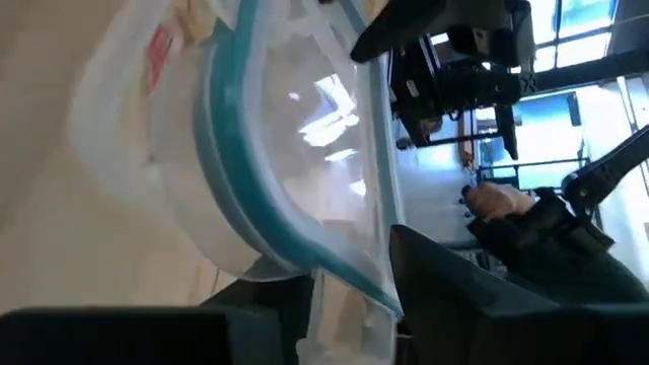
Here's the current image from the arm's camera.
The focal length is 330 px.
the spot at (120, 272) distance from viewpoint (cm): 12.6
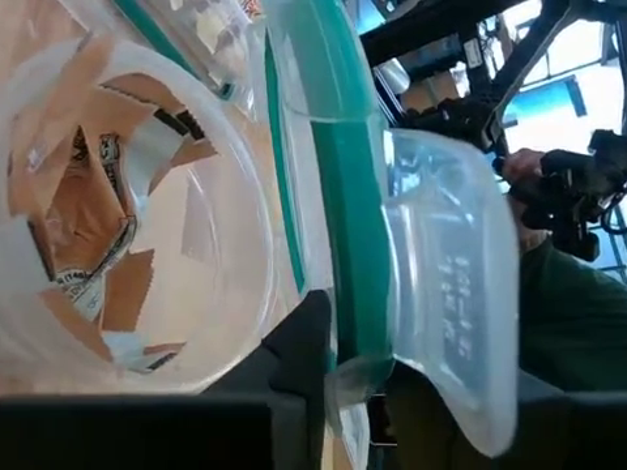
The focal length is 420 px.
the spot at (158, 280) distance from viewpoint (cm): 22.9
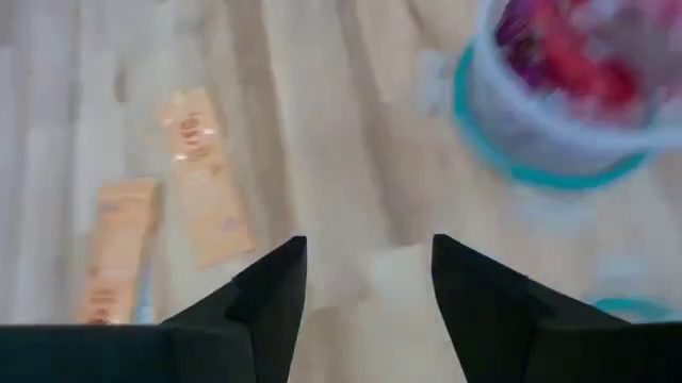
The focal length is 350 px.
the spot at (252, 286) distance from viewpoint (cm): 7.1
